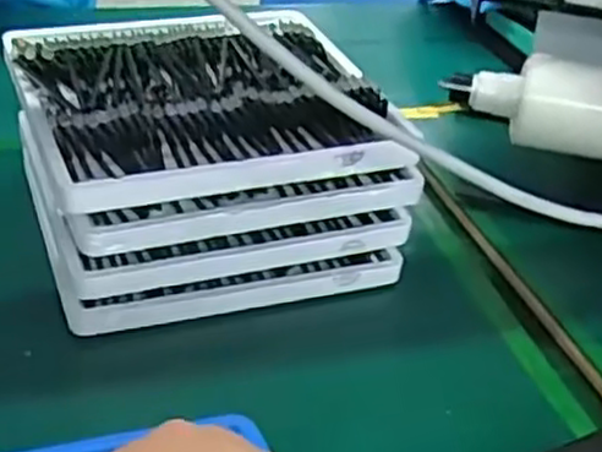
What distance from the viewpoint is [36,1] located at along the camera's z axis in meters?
1.023

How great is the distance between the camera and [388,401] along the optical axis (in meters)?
0.549

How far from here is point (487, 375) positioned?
0.543 m

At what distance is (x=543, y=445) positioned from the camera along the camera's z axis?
0.509 metres

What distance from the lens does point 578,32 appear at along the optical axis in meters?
0.734

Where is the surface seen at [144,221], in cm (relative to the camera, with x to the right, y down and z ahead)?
(-9.1, -0.3, 50.9)

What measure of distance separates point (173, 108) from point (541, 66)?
0.294 metres

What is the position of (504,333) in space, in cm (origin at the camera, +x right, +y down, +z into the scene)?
(13.2, 7.0, 56.8)

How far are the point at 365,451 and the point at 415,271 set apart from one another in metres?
0.128

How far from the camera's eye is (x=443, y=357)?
55.5cm

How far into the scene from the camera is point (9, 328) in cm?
53.2

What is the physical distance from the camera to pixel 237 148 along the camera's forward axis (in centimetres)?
52.1

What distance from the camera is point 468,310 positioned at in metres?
0.579

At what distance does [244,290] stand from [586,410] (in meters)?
0.220

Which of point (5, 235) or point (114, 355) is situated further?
point (5, 235)

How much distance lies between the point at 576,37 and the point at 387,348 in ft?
1.115

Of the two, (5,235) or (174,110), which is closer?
(174,110)

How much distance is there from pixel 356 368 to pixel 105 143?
0.694 ft

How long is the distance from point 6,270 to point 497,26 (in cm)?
66.3

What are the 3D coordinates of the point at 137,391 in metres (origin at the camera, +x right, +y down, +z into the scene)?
(-0.101, 0.103, 0.538)
